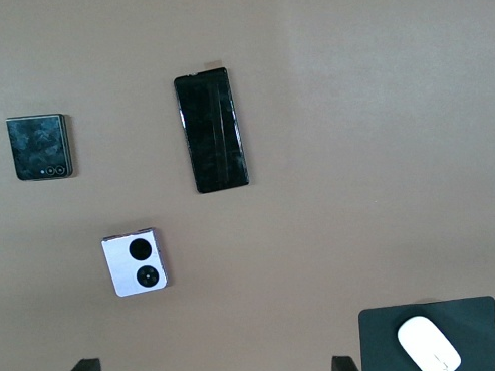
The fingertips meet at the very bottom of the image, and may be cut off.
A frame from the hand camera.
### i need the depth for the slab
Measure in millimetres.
517mm

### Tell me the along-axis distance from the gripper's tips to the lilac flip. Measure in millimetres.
379mm

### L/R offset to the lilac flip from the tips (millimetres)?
141mm to the left

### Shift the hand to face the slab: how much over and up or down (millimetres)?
33mm to the left; 145mm up

